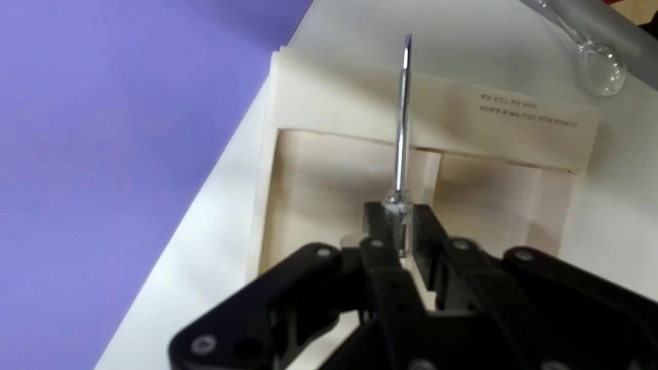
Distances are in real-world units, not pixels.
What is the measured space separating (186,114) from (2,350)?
0.152m

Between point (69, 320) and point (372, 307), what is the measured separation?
0.604 feet

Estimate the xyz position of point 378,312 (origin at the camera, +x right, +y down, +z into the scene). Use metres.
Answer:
(0.011, 0.029, 0.088)

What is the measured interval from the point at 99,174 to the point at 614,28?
312mm

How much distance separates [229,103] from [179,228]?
0.236 ft

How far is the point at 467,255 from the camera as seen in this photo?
121mm

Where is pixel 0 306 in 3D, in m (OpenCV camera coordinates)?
(-0.165, 0.059, 0.188)

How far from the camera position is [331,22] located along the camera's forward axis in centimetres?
20.1

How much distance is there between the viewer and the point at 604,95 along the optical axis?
0.245 meters

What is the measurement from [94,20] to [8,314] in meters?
0.152

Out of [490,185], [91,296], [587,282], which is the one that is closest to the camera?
[587,282]

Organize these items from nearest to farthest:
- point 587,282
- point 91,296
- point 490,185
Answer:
point 587,282
point 91,296
point 490,185

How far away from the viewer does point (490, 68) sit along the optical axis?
0.226 m

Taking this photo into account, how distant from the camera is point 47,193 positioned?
0.607 feet

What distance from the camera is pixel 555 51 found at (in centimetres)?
23.3

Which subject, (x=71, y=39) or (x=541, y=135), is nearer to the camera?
(x=71, y=39)

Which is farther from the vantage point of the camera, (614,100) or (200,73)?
(614,100)

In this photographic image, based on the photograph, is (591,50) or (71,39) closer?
(71,39)

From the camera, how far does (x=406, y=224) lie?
16.8cm

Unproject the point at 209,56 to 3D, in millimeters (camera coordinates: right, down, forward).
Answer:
(-61, -66, 191)

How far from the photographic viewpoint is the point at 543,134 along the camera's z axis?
0.203 metres

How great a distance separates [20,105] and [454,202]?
9.12 inches

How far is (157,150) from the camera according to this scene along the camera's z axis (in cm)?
19.3
